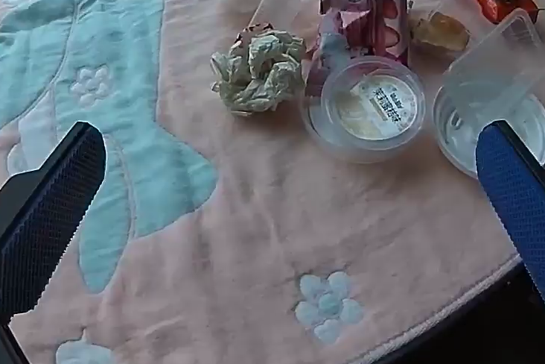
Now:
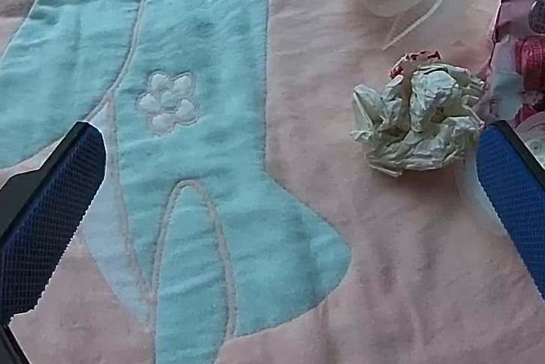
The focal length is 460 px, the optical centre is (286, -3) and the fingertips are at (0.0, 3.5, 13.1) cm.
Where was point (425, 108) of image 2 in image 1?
[253, 58]
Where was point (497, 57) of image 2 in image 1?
[324, 24]
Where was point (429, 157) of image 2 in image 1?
[265, 96]
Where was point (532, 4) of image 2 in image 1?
out of view
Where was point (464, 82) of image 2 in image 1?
[287, 40]
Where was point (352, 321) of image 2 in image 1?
[219, 223]
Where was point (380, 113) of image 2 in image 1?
[226, 68]
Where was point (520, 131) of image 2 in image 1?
[347, 78]
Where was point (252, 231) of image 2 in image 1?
[146, 163]
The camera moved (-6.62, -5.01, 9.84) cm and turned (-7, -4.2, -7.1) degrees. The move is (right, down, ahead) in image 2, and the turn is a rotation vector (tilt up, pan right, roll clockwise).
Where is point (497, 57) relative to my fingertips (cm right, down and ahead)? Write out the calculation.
Same point in image 1: (324, 24)
Lens distortion: too large to triangulate
Estimated depth ≈ 23.8 cm
Right of the camera ≈ 11.9 cm
Down from the camera ≈ 3.3 cm
From the fingertips = (right, down, depth) - fingertips = (11.9, 3.3, 23.8) - (0.0, 3.5, 13.1) = (11.9, -0.2, 10.7) cm
If I closed now, would that point be between the fingertips? no
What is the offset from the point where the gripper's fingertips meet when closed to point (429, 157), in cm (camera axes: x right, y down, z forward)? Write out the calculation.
Same point in image 1: (265, 96)
Lens distortion: too large to triangulate
Estimated depth ≈ 20.7 cm
Right of the camera ≈ 7.0 cm
Down from the camera ≈ 7.7 cm
From the fingertips = (right, down, depth) - fingertips = (7.0, 7.7, 20.7) - (0.0, 3.5, 13.1) = (7.0, 4.2, 7.6) cm
If I closed now, would that point be between the fingertips? no
